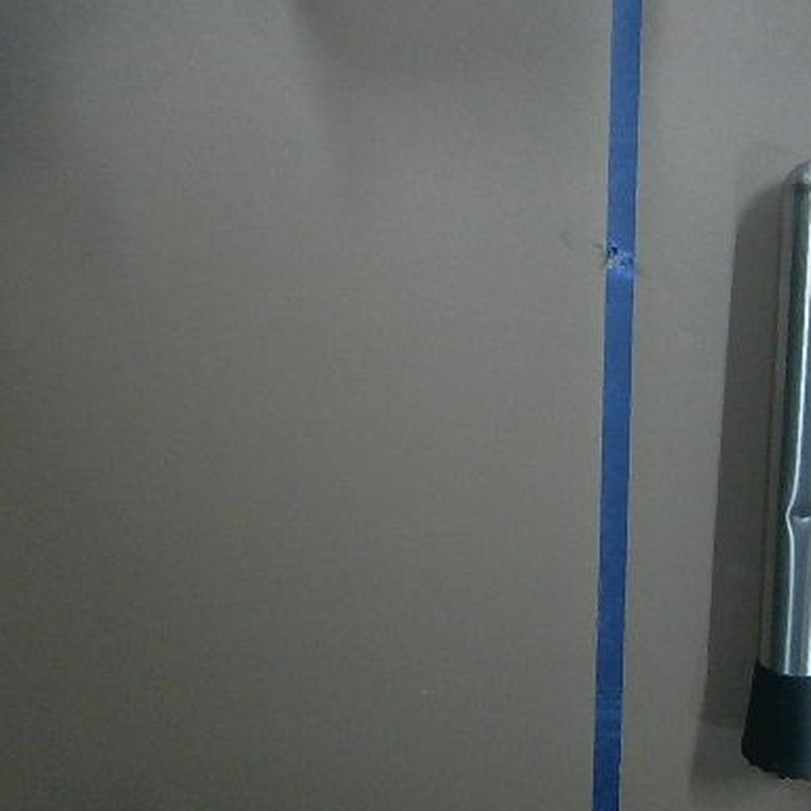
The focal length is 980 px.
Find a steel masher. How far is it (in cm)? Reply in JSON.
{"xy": [807, 476], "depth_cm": 33.5}
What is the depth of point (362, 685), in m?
0.357
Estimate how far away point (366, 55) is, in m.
0.334
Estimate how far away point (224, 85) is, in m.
0.335
